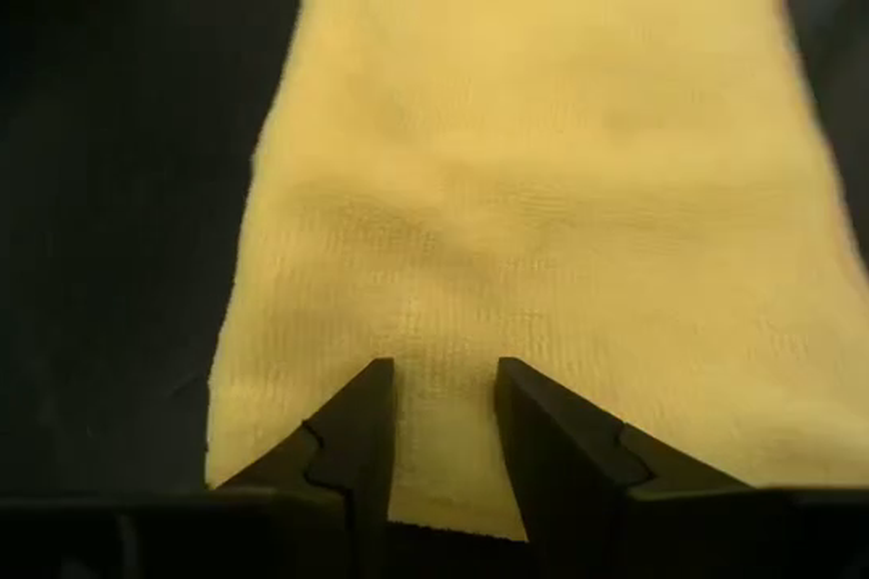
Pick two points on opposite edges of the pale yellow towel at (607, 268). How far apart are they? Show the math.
Actual span ≈ 14.6 cm
Edge pixels: (238, 268), (860, 268)
Span in the image = 860 − 238 = 622 px
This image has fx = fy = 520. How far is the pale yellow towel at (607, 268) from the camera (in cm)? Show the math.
Distance = focal length × actual span / span in the image = 520 × 14.6 / 622 = 12.2 cm
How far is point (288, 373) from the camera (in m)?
0.106
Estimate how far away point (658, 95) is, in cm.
14.2
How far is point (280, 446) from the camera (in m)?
0.068
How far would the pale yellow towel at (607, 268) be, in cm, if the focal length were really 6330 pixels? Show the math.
Distance = focal length × actual span / span in the image = 6330 × 14.6 / 622 = 148.6 cm
